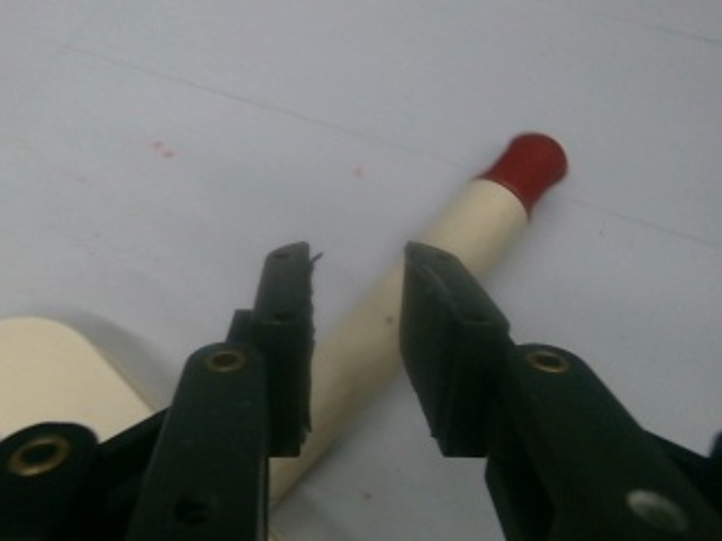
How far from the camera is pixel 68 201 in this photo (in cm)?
16.4

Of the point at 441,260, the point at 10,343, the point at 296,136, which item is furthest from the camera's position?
the point at 296,136

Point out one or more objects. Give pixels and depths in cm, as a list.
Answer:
- brush (470, 222): 16.3 cm

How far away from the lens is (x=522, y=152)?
179 millimetres

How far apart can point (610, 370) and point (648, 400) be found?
0.043 ft

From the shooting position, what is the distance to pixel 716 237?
181 millimetres

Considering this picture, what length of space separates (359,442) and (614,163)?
0.139m

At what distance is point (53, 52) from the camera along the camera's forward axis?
19.1 cm

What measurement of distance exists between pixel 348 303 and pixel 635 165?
12.1cm

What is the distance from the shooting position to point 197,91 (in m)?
0.189

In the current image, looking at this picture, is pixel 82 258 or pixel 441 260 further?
pixel 82 258

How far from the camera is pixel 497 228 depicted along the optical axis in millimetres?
163

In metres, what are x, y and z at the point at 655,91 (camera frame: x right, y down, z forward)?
(0.118, -0.072, 0.208)

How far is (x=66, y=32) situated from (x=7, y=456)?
0.204m

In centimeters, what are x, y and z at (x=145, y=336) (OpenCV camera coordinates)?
(-6.7, 2.1, 14.7)

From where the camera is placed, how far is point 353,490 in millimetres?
135

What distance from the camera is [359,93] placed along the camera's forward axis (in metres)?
0.195

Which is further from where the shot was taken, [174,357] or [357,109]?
[357,109]
